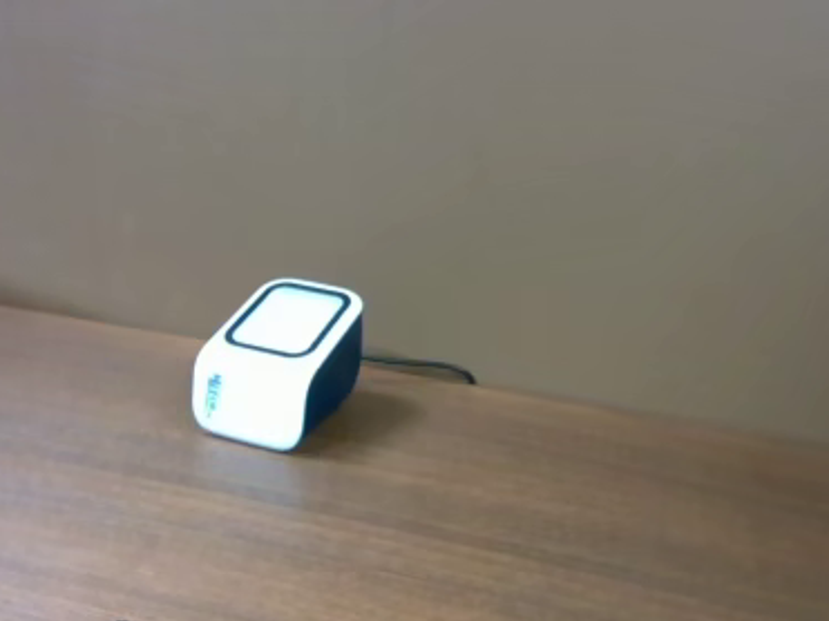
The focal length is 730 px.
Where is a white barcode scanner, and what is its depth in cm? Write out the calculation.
Position in the image: (278, 365)
Edge pixels: (207, 343), (354, 380)
Apparent span = √((354 - 207)² + (380 - 343)²) = 152 px
Physical span ≈ 10.9 cm
Distance from the camera = focal length × physical span / apparent span = 730 × 10.9 / 152 = 52.3 cm
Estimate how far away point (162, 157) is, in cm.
62.4
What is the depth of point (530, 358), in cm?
63.8
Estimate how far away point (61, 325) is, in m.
0.681
